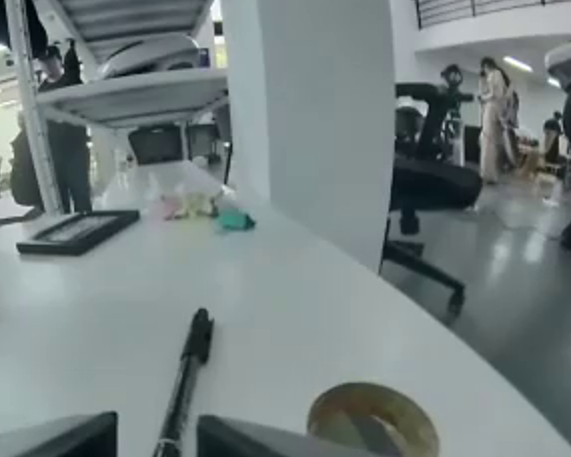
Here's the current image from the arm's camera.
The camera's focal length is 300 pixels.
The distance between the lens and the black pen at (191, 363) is 148 millimetres.
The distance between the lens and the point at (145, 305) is 206 millimetres.
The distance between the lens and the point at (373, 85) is 528 millimetres.
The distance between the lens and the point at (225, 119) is 1577 millimetres.
